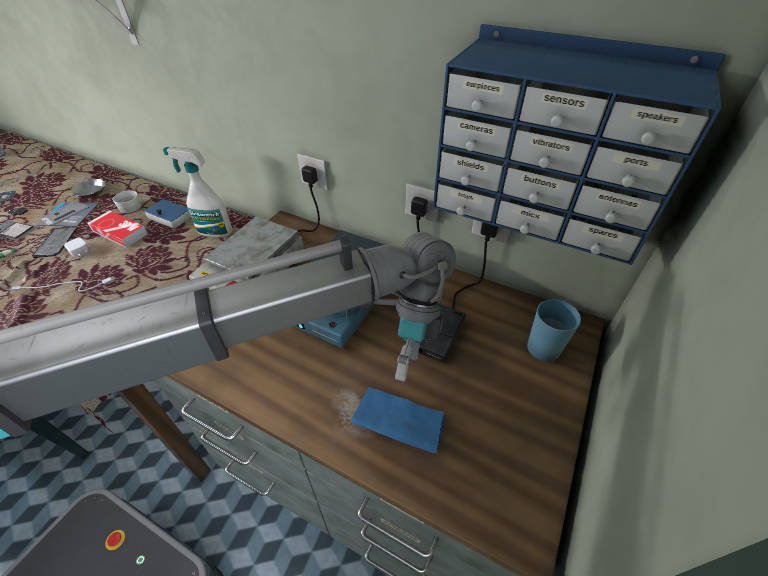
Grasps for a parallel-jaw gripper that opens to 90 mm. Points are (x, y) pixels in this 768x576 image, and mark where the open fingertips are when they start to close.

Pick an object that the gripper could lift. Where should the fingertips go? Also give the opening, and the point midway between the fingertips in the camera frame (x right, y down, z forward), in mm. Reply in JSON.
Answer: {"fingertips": [[529, 328], [574, 340]], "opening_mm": 85, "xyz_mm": [330, 90, 810]}

